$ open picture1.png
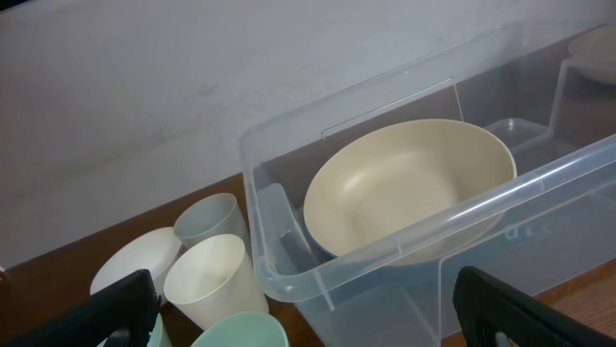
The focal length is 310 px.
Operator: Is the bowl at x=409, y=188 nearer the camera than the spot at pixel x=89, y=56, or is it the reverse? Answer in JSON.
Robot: {"value": "bowl at x=409, y=188"}
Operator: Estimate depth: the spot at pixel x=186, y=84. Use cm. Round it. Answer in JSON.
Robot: {"value_cm": 55}
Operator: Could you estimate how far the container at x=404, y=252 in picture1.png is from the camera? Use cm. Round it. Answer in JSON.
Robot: {"value_cm": 15}
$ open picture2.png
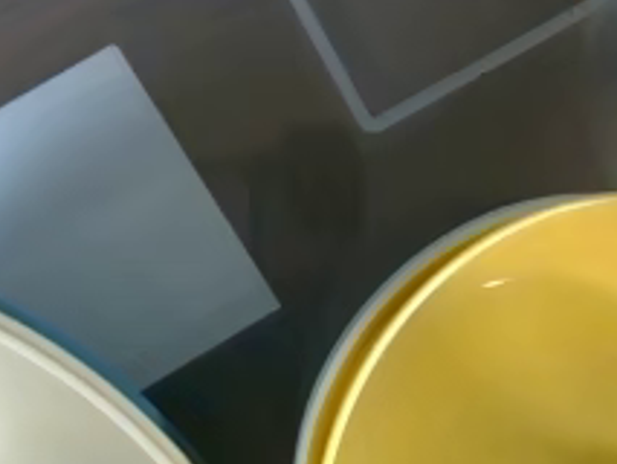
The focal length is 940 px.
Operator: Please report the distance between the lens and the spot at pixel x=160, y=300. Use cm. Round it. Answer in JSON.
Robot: {"value_cm": 24}
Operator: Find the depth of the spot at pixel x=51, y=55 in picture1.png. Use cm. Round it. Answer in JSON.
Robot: {"value_cm": 50}
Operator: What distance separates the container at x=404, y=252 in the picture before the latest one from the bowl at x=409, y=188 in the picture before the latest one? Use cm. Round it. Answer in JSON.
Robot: {"value_cm": 23}
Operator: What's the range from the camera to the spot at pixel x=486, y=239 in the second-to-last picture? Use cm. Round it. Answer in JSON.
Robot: {"value_cm": 18}
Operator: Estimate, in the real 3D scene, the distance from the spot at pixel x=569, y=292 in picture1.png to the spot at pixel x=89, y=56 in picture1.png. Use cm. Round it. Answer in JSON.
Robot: {"value_cm": 68}
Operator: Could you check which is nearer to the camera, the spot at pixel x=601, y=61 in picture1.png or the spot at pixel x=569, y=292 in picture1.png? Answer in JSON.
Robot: {"value": "spot at pixel x=569, y=292 in picture1.png"}
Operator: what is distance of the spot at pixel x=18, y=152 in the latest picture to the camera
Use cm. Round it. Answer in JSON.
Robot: {"value_cm": 24}
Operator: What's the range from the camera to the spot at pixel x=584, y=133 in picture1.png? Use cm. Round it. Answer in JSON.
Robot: {"value_cm": 36}
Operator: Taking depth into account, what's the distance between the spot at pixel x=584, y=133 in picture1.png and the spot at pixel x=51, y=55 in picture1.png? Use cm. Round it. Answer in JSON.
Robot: {"value_cm": 76}
